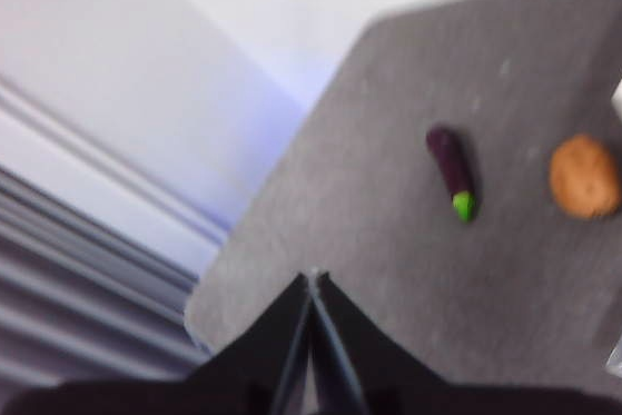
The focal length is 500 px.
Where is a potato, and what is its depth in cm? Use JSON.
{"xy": [585, 186], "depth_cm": 50.5}
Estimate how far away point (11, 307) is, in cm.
121.2
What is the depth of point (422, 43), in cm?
93.8
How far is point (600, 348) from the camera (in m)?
0.457
